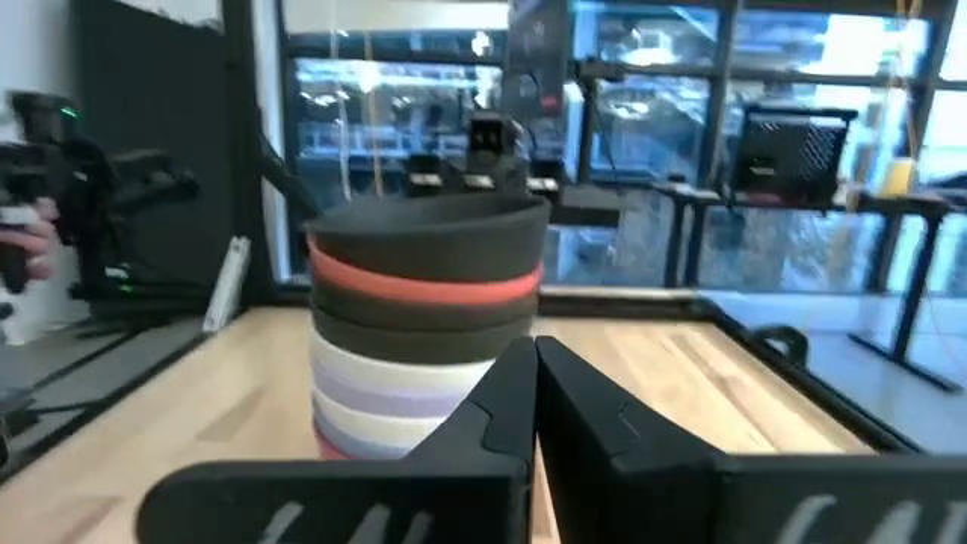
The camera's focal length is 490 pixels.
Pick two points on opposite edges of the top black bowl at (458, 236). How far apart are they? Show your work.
True size ~ 13.2 cm
Edge pixels: (310, 238), (543, 238)
Size in the image = 543 - 310 = 233 px
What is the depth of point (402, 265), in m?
0.252
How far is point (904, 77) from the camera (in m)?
3.810
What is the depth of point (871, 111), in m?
3.851
